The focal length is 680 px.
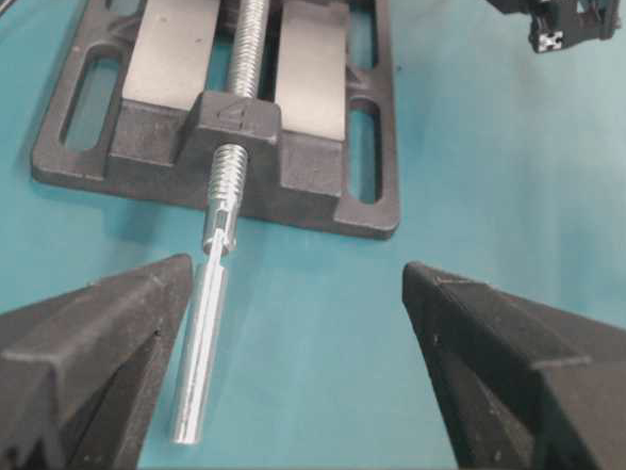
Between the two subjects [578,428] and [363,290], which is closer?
[578,428]

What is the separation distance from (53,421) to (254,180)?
0.198 m

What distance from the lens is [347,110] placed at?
0.352 m

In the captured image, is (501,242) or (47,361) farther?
(501,242)

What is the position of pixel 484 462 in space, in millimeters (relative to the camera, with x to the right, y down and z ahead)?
(31, 41, 124)

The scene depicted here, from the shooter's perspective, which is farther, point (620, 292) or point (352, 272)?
point (620, 292)

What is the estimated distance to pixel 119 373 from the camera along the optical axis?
134 mm

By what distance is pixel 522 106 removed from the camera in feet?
1.302

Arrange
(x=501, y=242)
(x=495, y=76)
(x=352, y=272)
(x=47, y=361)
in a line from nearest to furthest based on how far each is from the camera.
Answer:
(x=47, y=361), (x=352, y=272), (x=501, y=242), (x=495, y=76)

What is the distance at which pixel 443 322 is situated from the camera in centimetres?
13.8

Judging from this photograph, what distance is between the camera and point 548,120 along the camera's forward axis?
1.297ft

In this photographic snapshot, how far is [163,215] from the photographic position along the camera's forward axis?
0.955 feet

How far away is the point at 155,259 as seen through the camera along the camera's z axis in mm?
279

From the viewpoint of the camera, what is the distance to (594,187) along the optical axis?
37.3 cm

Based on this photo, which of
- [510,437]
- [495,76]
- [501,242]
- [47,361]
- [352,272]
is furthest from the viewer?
[495,76]

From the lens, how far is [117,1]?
0.358 metres

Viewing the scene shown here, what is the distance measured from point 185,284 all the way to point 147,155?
129mm

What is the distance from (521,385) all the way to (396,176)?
0.762 ft

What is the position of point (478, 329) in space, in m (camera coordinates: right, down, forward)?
(0.029, 0.017, 0.119)

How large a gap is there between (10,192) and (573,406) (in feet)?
0.822

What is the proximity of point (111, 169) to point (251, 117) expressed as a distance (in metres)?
0.063

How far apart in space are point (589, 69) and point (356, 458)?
0.999ft

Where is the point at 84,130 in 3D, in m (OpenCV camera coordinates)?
(-0.104, -0.048, 0.306)
